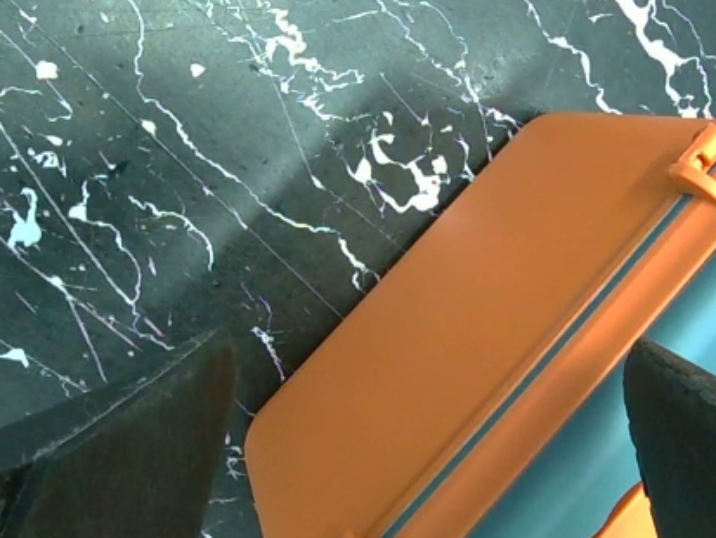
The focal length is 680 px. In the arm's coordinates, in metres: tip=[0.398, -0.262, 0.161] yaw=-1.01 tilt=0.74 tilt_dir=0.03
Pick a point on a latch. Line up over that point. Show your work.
Latch: at (711, 144)
Going straight down, the gripper lands at: (287, 230)
Error right in the image ≈ 0.089 m
Error up in the image ≈ 0.041 m
Image right, in the arm's axes = (cos(yaw), sin(yaw)) = (cos(-1.01), sin(-1.01)) = (0.532, -0.847)
Image up, in the arm's axes = (-sin(yaw), cos(yaw)) = (0.847, 0.532)
Move = error right × image right + error up × image up = 0.089 × (0.532, -0.847) + 0.041 × (0.847, 0.532) = (0.082, -0.054) m
Target = tip + move = (0.398, -0.262) + (0.082, -0.054) = (0.480, -0.316) m
Length of the move = √(0.082² + (-0.054)²) = 0.098 m
Already lined up (within 0.02 m)? 0.098 ≥ 0.02, so no
